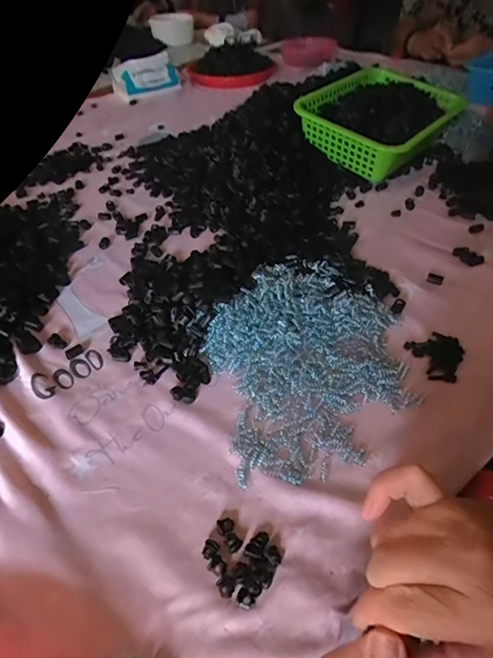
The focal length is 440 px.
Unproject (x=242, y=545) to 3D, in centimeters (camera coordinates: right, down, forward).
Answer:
(-0.3, 17.4, 34.9)

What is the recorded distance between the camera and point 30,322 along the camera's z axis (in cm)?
52.9

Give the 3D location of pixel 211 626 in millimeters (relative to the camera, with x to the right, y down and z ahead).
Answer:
(-25, 215, 316)

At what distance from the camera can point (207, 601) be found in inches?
12.80

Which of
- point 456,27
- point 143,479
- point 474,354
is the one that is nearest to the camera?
point 143,479

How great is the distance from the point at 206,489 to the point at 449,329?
12.86 inches

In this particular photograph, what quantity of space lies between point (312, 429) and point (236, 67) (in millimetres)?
987

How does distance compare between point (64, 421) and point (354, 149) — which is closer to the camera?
point (64, 421)

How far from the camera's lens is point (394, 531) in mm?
247

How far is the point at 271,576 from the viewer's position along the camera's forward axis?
1.098 ft

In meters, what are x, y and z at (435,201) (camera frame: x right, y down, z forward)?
(0.302, -0.204, 0.697)

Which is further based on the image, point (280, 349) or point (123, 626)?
point (280, 349)

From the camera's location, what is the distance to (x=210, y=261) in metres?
0.556

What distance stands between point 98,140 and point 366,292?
2.217 feet

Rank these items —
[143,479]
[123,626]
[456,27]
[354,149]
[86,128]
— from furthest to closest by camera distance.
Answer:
[456,27], [86,128], [354,149], [143,479], [123,626]

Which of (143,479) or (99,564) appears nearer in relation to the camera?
(99,564)

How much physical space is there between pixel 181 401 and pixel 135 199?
16.79 inches

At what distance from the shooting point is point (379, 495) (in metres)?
0.256

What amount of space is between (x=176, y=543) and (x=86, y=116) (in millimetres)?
959

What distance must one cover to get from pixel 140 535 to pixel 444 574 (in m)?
0.239

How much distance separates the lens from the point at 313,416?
1.415 ft

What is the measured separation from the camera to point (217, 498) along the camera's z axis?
38.0 centimetres

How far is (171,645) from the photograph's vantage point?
0.309m
